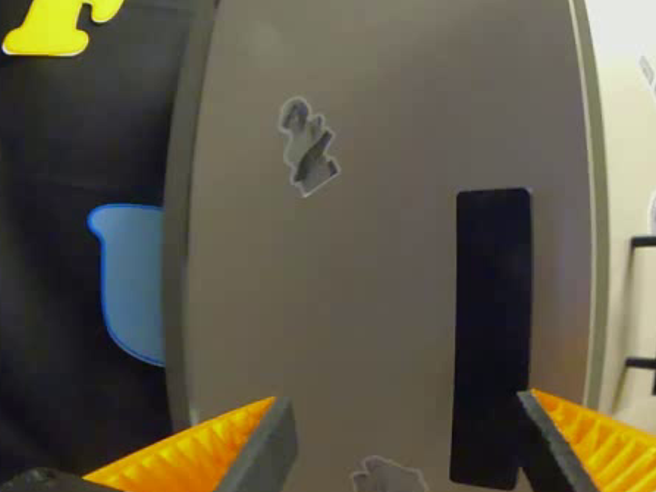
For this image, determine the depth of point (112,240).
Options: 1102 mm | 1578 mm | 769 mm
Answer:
769 mm
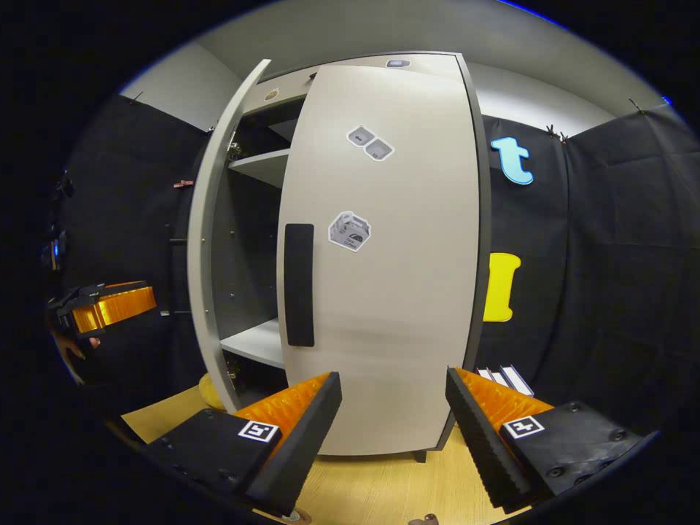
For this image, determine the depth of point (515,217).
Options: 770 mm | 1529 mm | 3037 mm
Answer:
770 mm
